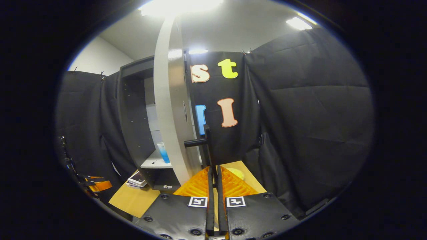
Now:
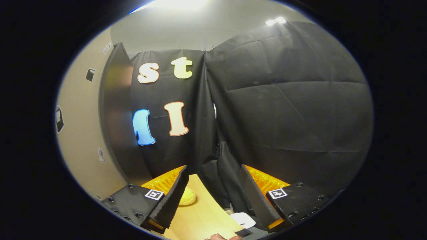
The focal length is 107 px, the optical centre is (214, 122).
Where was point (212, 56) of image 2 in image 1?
[253, 59]
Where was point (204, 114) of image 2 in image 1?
[249, 109]
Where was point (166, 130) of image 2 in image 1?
[219, 122]
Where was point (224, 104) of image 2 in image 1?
[268, 101]
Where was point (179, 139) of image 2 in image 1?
[229, 130]
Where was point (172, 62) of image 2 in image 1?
[218, 64]
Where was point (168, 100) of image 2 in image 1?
[220, 96]
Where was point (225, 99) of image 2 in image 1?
[269, 97]
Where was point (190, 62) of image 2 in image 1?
[234, 63]
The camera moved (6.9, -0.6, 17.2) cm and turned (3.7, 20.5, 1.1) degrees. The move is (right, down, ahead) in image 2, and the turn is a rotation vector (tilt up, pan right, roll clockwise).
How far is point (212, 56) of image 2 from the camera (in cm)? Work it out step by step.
In image 1: (253, 59)
Lens distortion: too large to triangulate
Depth by eye ≈ 77.2 cm
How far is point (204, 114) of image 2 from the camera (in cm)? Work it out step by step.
In image 1: (249, 109)
Lens distortion: small
Corrected for the turn = (249, 109) rotated by (-3.7, -20.5, -1.1) degrees = (209, 116)
Shift in x = 209 − 204 = 5 px, too small to triangulate
Depth by eye ≈ 86.4 cm
